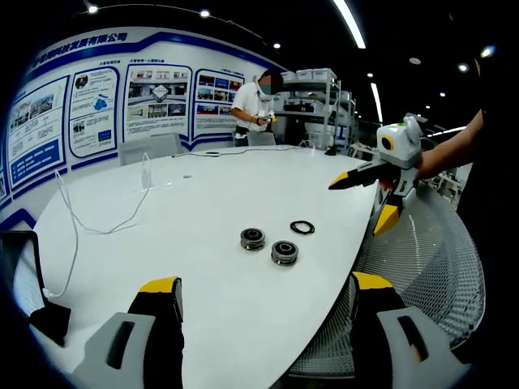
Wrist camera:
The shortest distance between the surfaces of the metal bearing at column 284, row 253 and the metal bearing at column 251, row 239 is 2.1 centimetres.
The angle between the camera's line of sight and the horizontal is 23 deg.
